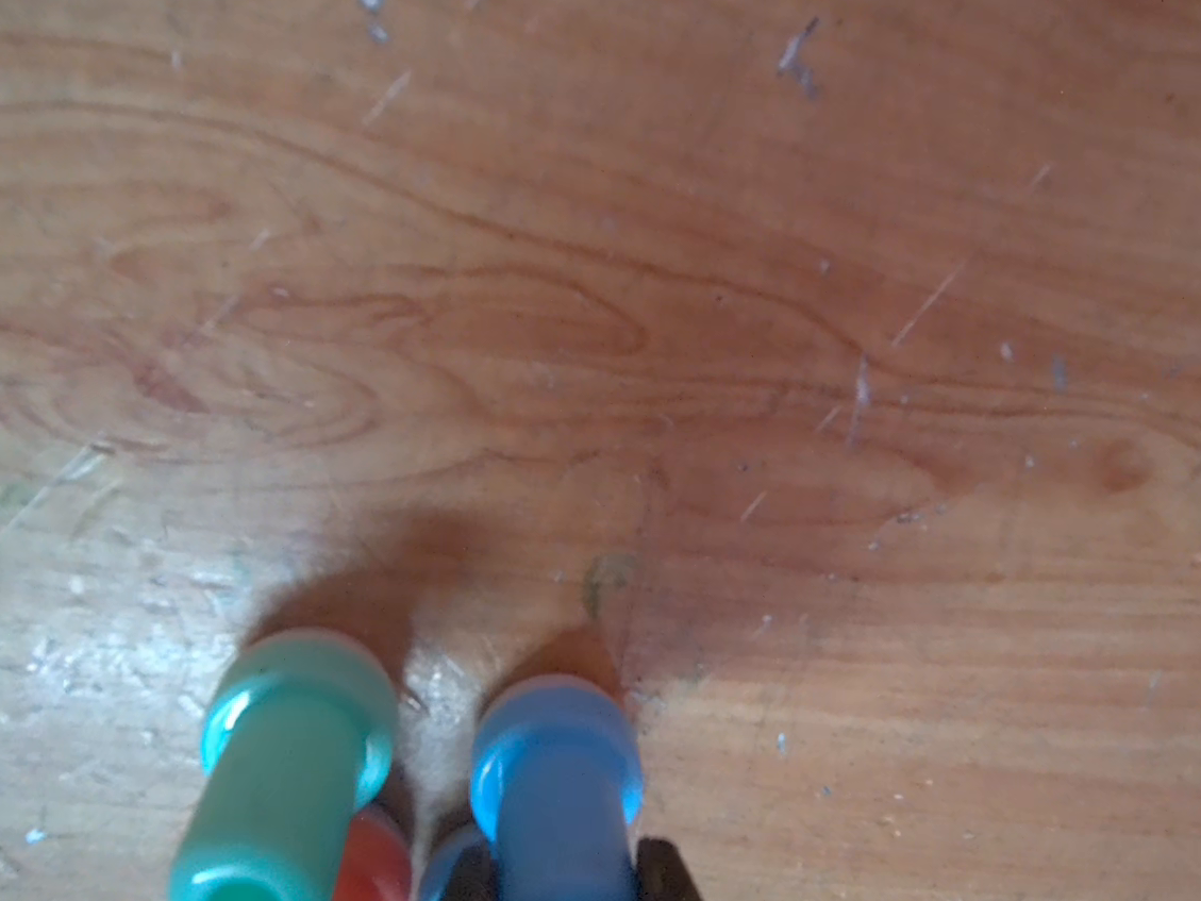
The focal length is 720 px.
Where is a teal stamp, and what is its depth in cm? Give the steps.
Position in the image: (289, 795)
Opposite edges: (203, 770), (351, 820)
Apparent size = sqrt((351 - 203)^2 + (820 - 770)^2) = 156 px
True size ≈ 1.9 cm
Depth = focal length * true size / apparent size = 720 * 1.9 / 156 = 8.8 cm
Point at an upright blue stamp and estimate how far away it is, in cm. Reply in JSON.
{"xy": [555, 782], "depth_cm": 9.5}
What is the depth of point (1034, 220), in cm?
10.0
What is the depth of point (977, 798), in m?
0.133
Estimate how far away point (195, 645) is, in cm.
10.6
